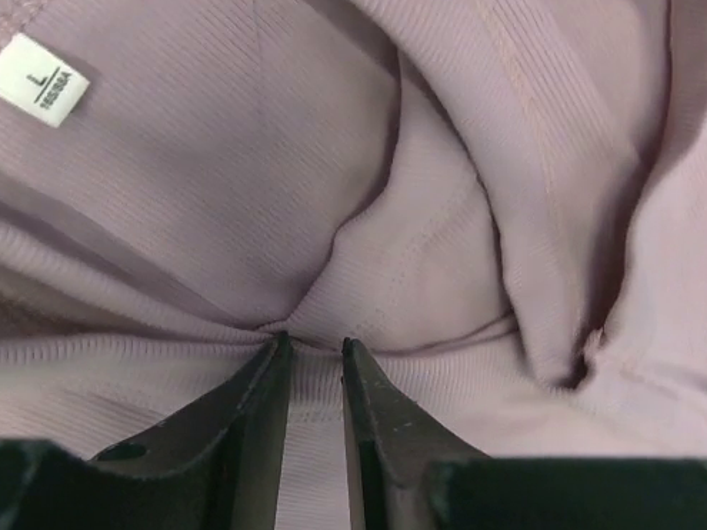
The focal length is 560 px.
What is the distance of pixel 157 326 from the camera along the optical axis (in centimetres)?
13.6

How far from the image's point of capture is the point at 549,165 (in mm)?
151

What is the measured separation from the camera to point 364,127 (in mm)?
140

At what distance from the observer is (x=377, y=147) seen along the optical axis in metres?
0.142

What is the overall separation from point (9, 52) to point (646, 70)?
156 mm

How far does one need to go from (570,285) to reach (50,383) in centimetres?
14.5

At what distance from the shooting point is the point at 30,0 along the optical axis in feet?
0.343

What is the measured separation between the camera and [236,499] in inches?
2.77

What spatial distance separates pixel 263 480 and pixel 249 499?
0.014m

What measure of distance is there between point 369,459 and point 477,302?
101mm

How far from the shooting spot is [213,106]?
0.407 ft

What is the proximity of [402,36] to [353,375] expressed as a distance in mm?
76

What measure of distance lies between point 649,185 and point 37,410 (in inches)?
6.88

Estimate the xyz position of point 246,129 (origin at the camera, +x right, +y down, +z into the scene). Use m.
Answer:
(-0.025, -0.031, 0.129)

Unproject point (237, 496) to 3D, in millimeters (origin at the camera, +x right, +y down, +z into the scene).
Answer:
(-15, 30, 71)

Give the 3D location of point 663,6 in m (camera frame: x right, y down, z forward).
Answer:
(0.082, -0.069, 0.151)

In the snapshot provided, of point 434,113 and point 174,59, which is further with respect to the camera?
point 434,113

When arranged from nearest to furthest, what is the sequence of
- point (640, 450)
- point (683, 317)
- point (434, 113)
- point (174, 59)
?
1. point (174, 59)
2. point (434, 113)
3. point (683, 317)
4. point (640, 450)

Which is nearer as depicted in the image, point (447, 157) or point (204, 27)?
point (204, 27)

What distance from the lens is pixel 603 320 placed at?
178 millimetres

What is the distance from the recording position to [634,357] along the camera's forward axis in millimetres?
186

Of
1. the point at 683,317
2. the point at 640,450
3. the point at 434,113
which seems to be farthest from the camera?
the point at 640,450

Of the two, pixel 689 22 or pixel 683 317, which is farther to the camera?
pixel 683 317
